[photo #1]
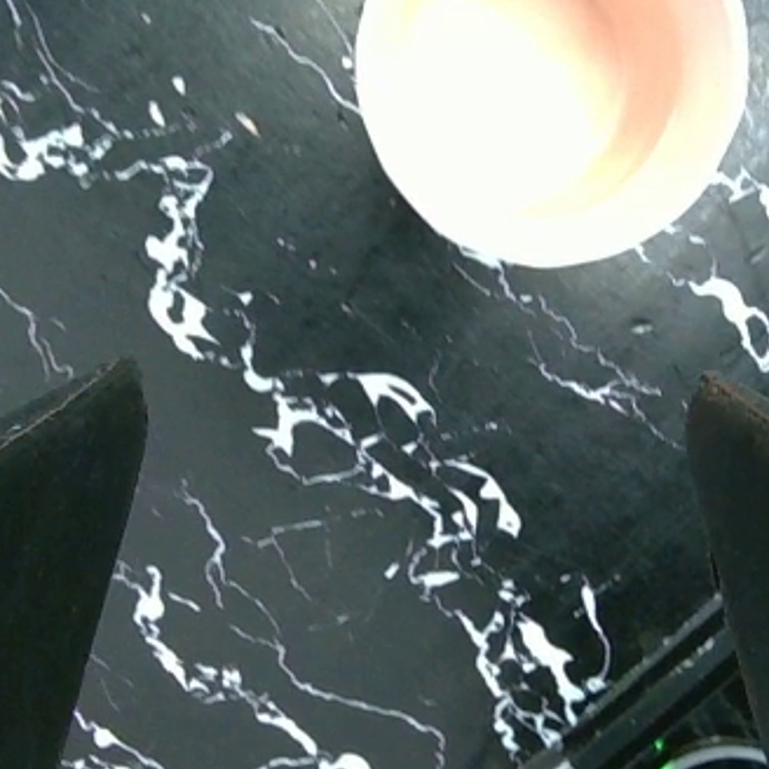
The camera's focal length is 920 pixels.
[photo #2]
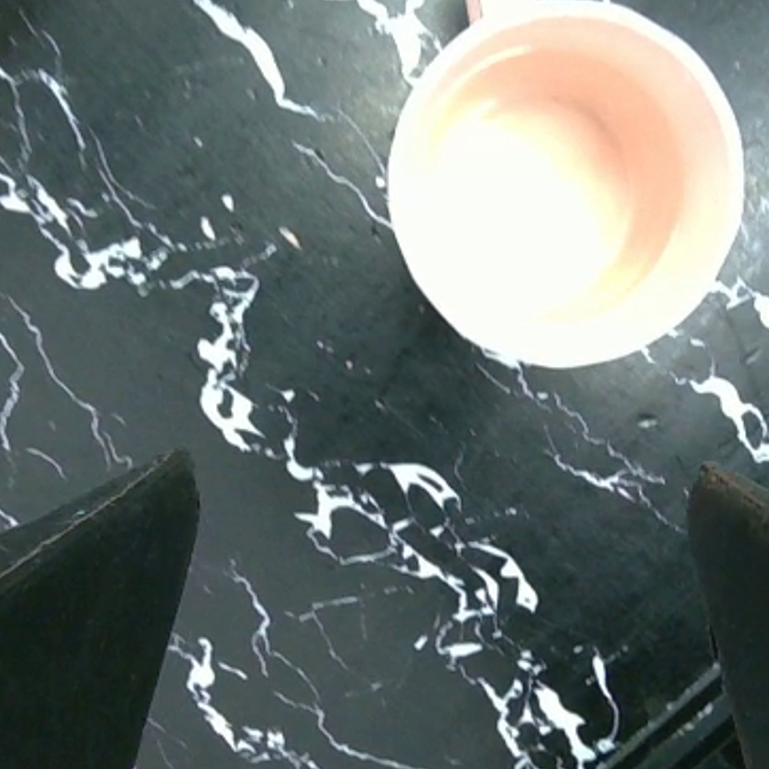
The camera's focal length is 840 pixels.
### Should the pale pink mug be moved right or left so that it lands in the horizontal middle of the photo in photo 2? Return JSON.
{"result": "left"}

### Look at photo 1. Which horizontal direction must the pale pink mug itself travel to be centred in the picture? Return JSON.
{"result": "left"}

